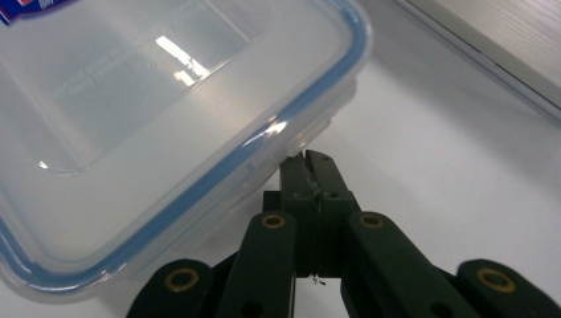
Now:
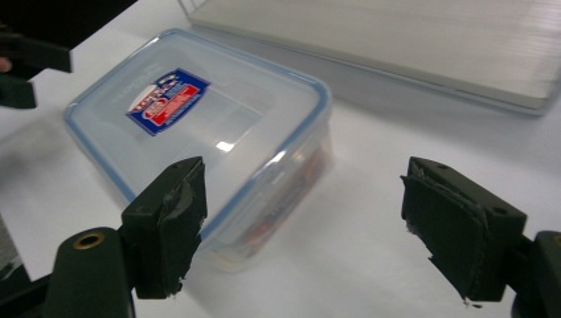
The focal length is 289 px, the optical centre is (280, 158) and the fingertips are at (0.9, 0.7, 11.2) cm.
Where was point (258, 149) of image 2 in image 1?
[238, 103]
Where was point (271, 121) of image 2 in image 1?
[264, 57]
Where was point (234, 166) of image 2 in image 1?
[191, 123]
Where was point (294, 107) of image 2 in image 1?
[307, 43]
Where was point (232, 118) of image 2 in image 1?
[195, 27]
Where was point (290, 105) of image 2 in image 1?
[300, 36]
